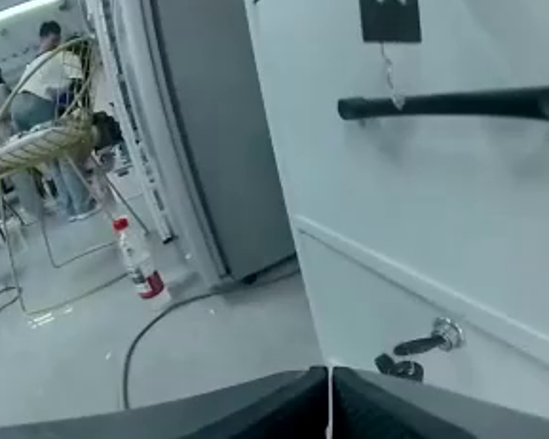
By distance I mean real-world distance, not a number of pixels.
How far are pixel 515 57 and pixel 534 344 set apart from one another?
105mm

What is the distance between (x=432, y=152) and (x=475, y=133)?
2.1 cm

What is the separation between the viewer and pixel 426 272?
12.6 centimetres

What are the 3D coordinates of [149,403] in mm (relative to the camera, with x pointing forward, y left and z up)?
(425, 220, -303)

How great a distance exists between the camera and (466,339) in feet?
0.371

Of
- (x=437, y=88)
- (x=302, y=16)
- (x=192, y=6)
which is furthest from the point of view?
(x=192, y=6)

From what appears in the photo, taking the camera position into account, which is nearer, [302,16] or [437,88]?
[437,88]

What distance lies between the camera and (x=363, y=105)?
11.1 centimetres

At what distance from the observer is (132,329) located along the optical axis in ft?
2.059

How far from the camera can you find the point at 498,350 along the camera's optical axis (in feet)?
0.315

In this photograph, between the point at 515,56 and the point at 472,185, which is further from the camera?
the point at 472,185

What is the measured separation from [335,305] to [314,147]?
0.457ft

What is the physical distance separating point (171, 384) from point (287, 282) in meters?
0.325

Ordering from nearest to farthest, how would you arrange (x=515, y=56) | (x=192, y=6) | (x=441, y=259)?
(x=515, y=56) → (x=441, y=259) → (x=192, y=6)

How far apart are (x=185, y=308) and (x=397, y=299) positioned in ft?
1.966

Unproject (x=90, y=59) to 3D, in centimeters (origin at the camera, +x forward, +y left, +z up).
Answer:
(79.5, 59.8, 49.6)

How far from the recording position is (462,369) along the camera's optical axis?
120 mm

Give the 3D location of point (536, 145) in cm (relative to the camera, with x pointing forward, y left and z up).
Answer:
(6.2, -7.7, 2.3)

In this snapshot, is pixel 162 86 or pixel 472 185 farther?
pixel 162 86

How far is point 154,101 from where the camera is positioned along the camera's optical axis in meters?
0.479

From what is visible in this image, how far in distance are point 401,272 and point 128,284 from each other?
88.3 centimetres

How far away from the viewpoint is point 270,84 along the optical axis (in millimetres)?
207

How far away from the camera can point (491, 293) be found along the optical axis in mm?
94
